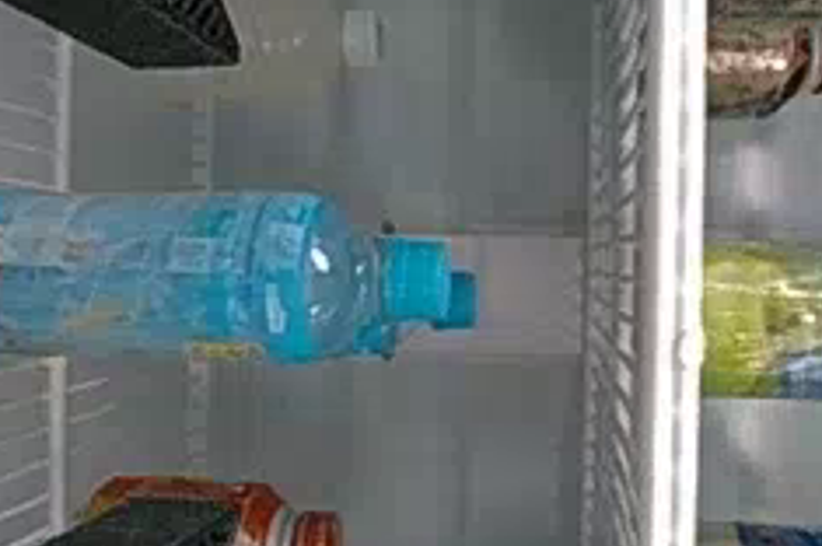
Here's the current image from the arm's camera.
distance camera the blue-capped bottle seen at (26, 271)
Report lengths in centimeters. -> 26.2 cm.
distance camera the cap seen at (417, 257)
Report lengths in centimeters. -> 28.3 cm.
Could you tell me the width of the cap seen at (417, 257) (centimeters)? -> 2.4 cm.
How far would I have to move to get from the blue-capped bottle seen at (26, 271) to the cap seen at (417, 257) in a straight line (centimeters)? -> 13.6 cm.
